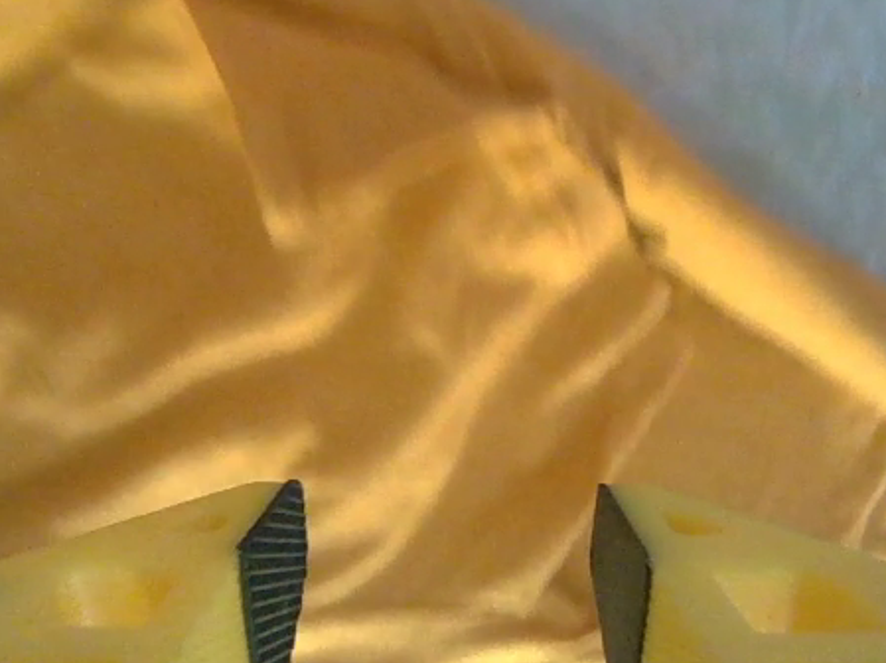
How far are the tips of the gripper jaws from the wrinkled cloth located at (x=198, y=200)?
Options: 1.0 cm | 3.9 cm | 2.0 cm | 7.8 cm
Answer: 7.8 cm
